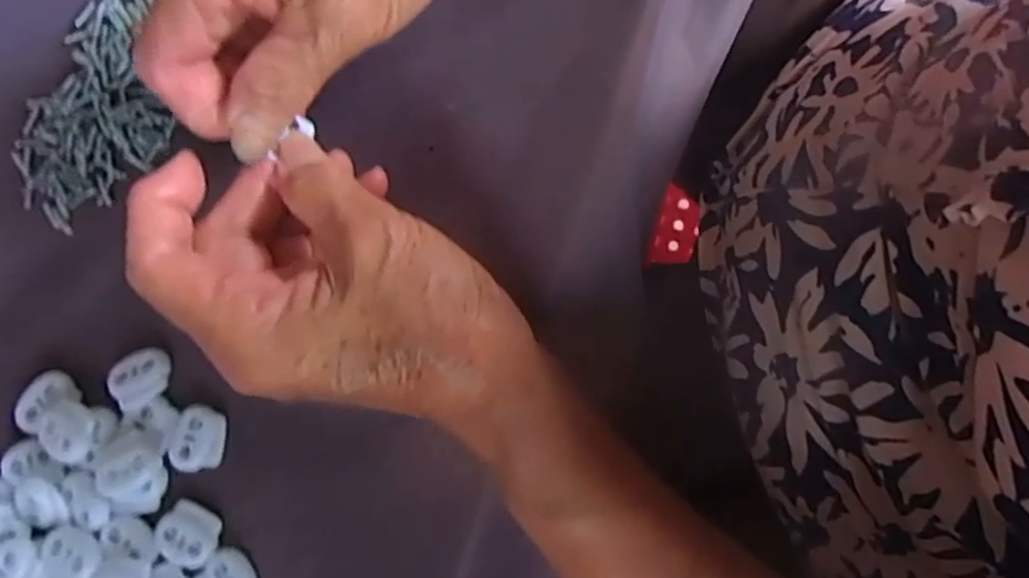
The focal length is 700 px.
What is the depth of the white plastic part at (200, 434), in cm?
25.8
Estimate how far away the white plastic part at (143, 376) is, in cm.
26.1
